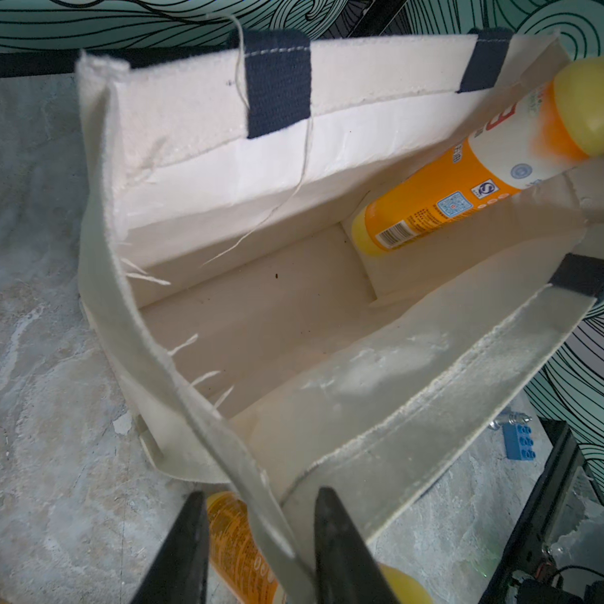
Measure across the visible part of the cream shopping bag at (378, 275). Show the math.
Actual span ≈ 18.6 cm
Endpoints: (162, 65), (507, 400)
Apparent span = sqrt((507 - 162)^2 + (400 - 65)^2) = 481 px
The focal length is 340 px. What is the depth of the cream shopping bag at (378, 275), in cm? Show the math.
Distance from the camera = focal length * actual span / apparent span = 340 * 18.6 / 481 = 13.1 cm
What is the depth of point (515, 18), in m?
0.46
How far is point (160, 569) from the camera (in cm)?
6.7
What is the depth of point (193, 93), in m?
0.11
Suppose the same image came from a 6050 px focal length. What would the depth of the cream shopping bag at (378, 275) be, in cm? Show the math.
Distance from the camera = focal length * actual span / apparent span = 6050 * 18.6 / 481 = 234.0 cm
